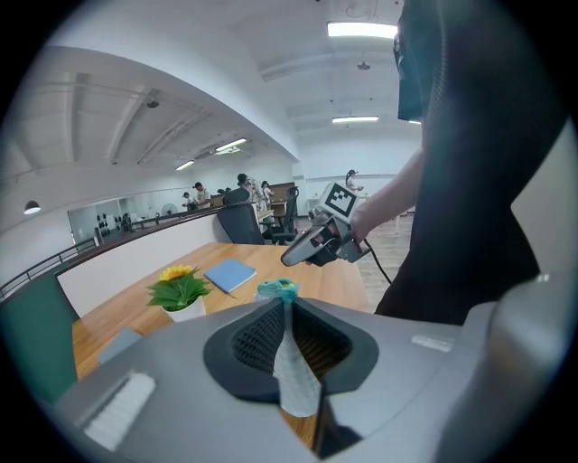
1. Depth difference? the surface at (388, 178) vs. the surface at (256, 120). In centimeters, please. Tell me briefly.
Just about 162cm.
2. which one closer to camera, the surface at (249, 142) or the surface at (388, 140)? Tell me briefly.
Pretty sure it's the surface at (388, 140).
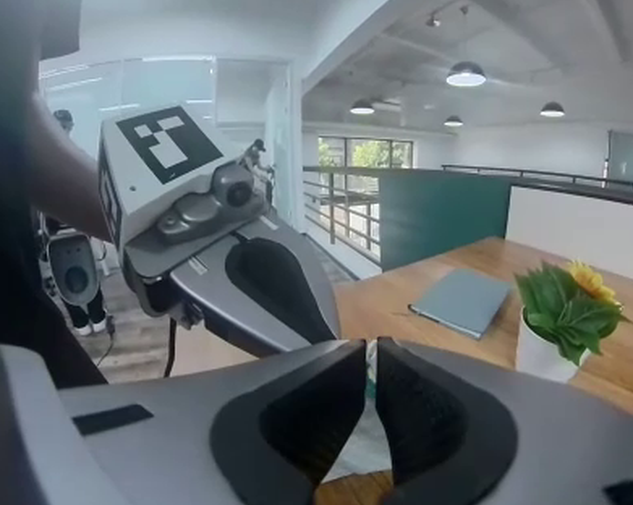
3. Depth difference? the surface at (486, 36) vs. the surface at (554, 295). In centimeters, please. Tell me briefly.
Just about 197cm.
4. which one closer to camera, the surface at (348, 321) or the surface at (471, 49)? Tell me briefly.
Pretty sure it's the surface at (348, 321).
